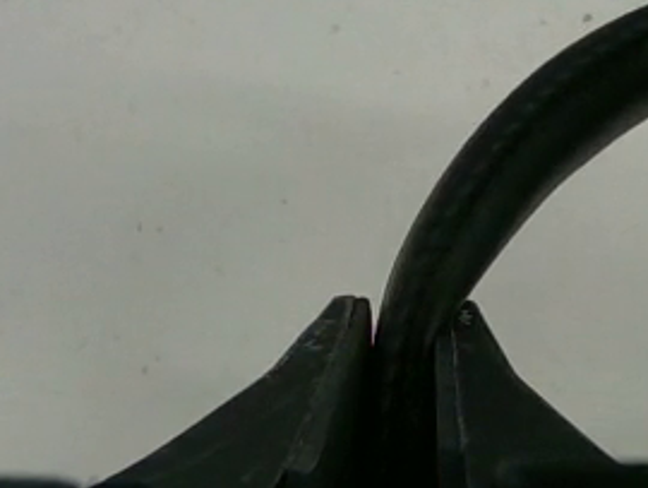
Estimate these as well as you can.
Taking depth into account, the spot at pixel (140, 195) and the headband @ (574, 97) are 11.4 inches apart.
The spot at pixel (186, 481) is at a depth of 3.2 inches.
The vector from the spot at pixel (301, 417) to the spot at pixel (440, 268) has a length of 1.3 inches.
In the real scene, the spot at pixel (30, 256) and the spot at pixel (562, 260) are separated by 8.8 inches, point to point.
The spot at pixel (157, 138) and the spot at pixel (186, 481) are 13.4 inches apart.
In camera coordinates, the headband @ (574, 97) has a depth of 5.2 inches.
